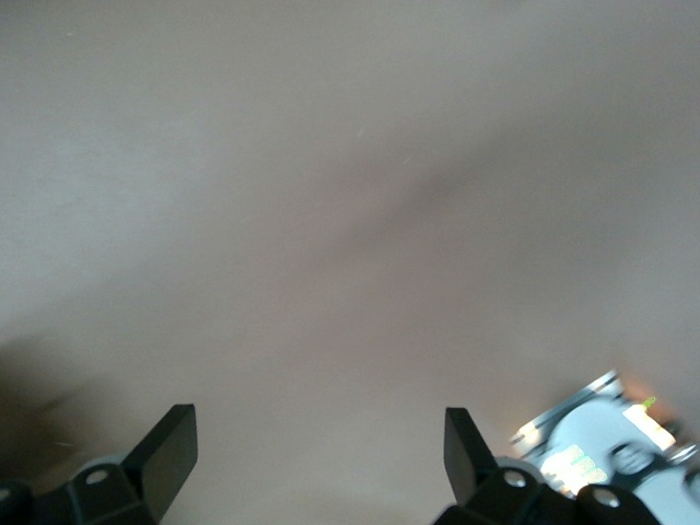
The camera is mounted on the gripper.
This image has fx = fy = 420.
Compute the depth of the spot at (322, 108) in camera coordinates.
about 49.3 cm
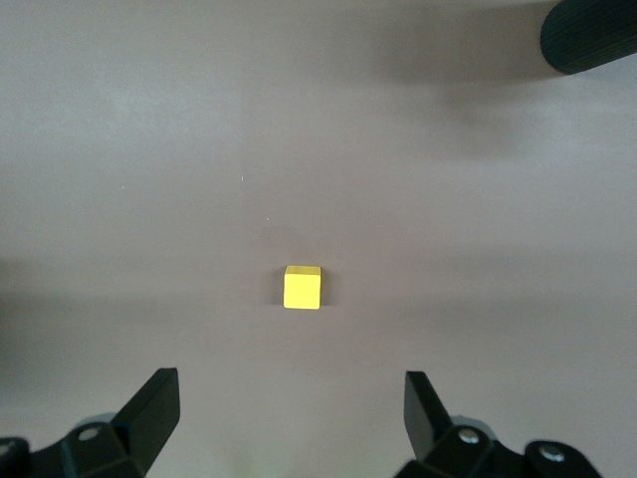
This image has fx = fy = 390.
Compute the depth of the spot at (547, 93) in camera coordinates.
about 52.4 cm
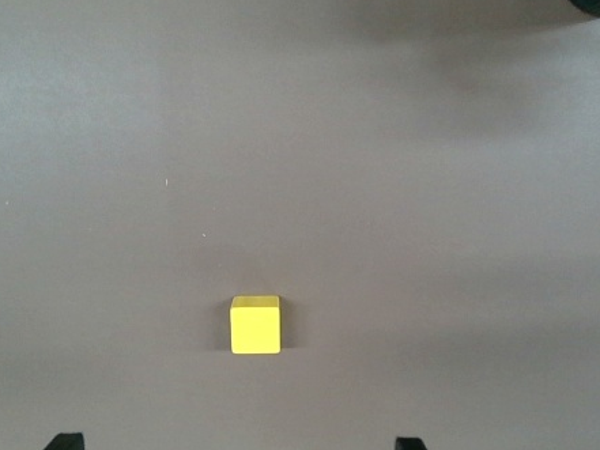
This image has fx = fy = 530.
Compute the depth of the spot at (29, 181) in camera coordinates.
about 55.1 cm
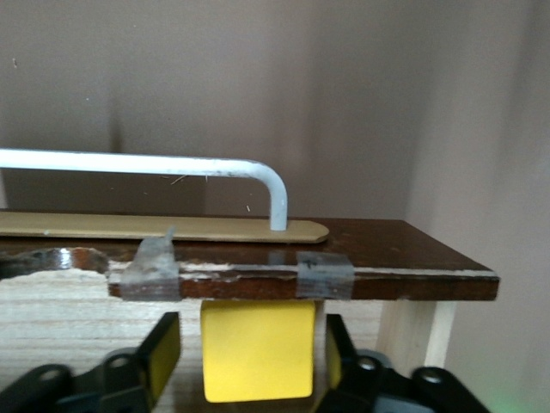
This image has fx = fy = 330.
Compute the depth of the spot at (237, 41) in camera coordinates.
about 27.0 cm
